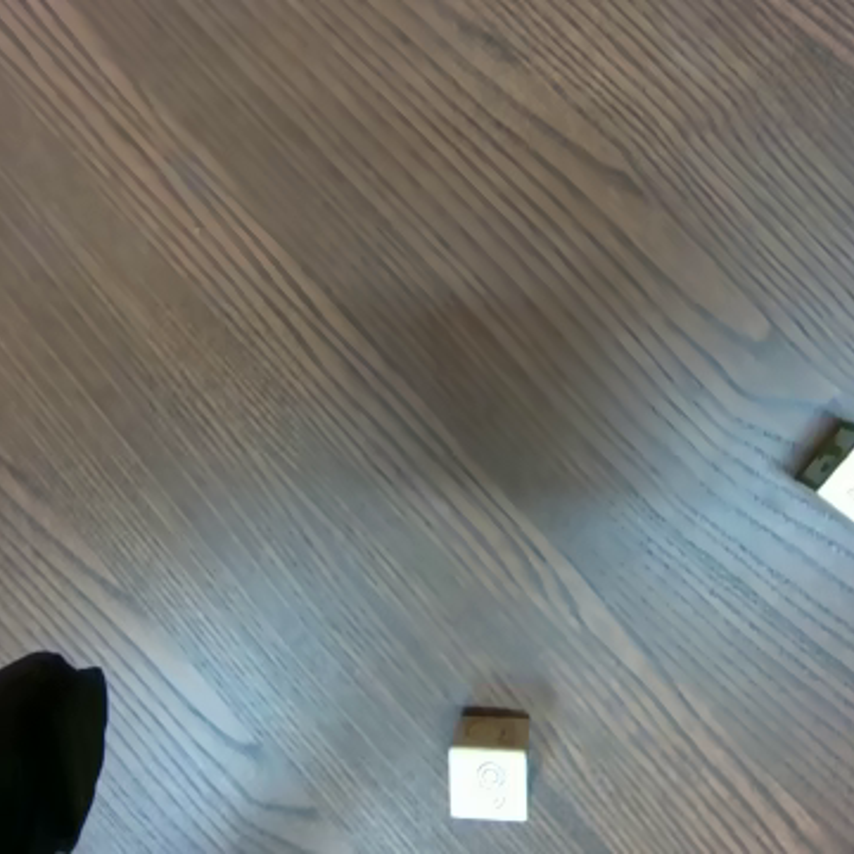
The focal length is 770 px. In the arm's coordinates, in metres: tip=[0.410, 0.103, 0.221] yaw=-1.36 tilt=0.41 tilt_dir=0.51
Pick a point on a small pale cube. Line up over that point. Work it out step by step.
Small pale cube: pixel (487, 755)
Going straight down, the gripper lands at: (522, 476)
Gap right in the image ~ -0.011 m
Gap up in the image ~ -0.108 m
Image right, in the arm's axes = (cos(yaw), sin(yaw)) = (cos(-1.36), sin(-1.36)) = (0.209, -0.978)
Image up, in the arm's axes = (-sin(yaw), cos(yaw)) = (0.978, 0.209)
Move = gap right * image right + gap up * image up = -0.011 * (0.209, -0.978) + (-0.108) * (0.978, 0.209) = (-0.108, -0.012) m
Goal = tip + move = (0.410, 0.103) + (-0.108, -0.012) = (0.302, 0.091) m
Length of the move = sqrt((-0.108)**2 + (-0.012)**2) = 0.109 m
Lined up to begin with (within 0.02 m)? 0.109 >= 0.02, so no
